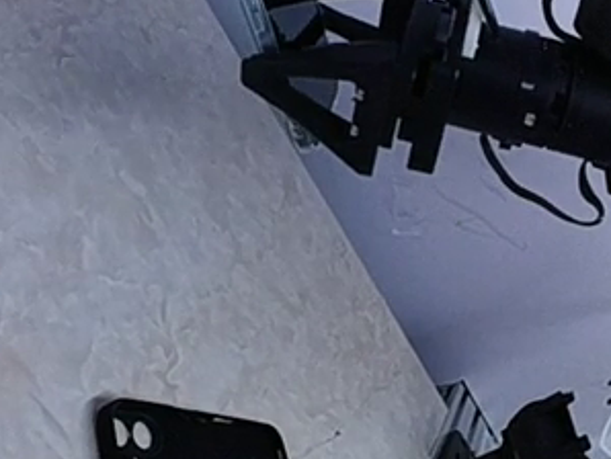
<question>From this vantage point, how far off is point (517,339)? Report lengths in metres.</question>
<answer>Roughly 0.812 meters.</answer>
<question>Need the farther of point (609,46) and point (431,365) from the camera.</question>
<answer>Point (431,365).</answer>
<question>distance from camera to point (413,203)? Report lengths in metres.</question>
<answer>Roughly 0.825 meters.</answer>
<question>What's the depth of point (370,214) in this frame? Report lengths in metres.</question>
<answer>Roughly 0.844 meters.</answer>
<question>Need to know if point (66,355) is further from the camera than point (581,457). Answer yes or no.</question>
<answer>No.</answer>
